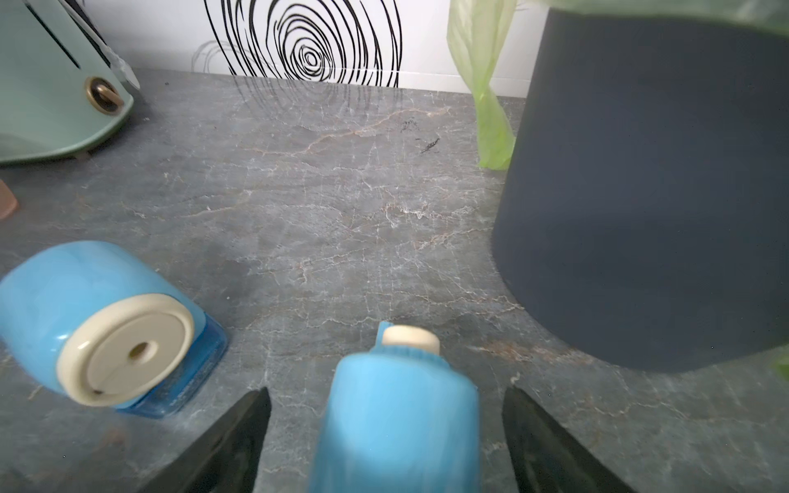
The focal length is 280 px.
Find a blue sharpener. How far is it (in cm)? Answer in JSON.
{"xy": [397, 418], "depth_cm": 8.4}
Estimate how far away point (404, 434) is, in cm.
8.1
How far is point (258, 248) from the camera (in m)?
0.237
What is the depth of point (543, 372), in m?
0.167
